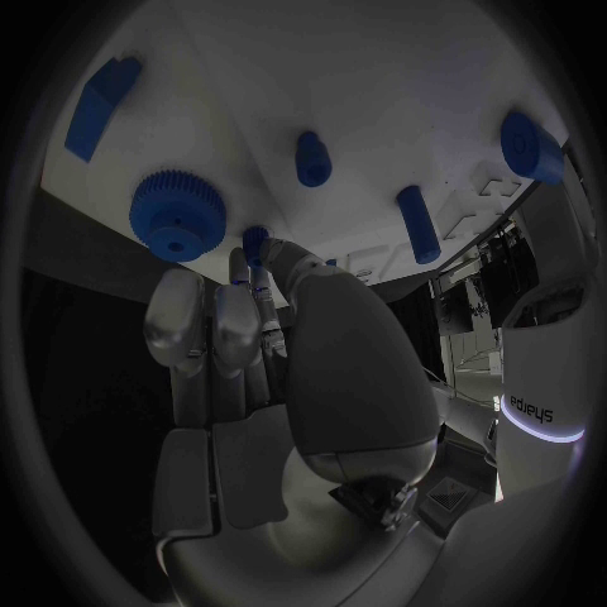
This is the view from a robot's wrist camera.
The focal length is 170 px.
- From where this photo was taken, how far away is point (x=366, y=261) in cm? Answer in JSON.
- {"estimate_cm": 20.0}
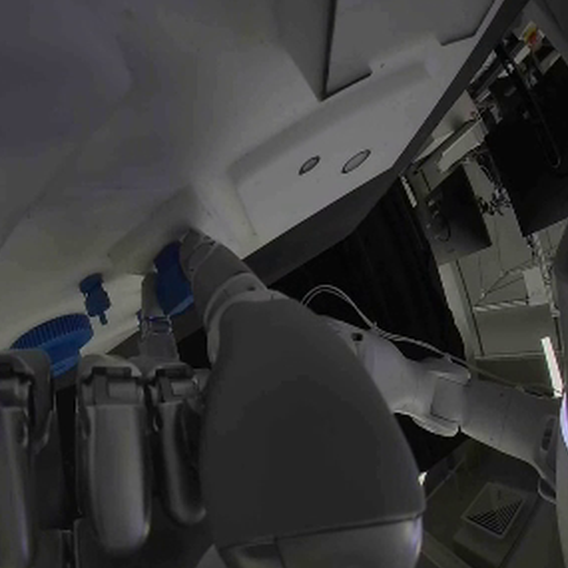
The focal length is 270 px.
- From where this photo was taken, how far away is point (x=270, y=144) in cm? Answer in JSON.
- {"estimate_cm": 11.9}
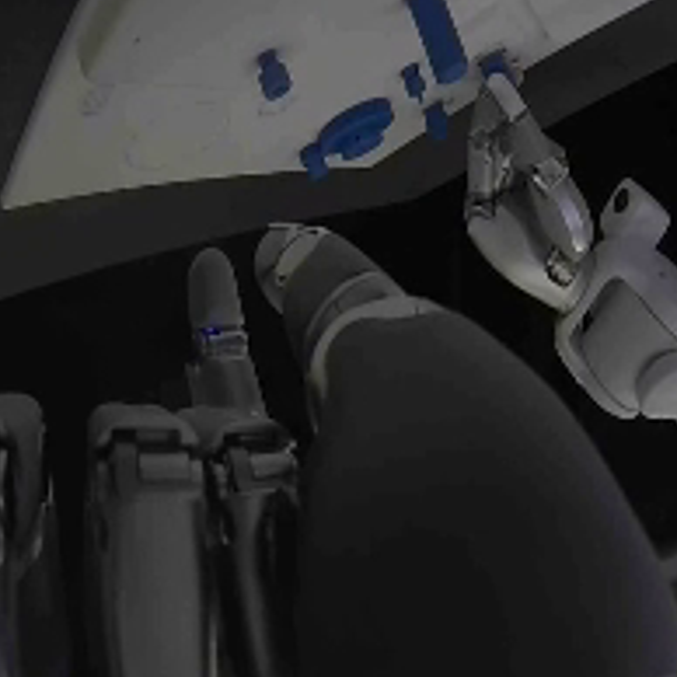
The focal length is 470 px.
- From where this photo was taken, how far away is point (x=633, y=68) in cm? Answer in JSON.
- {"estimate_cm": 53.6}
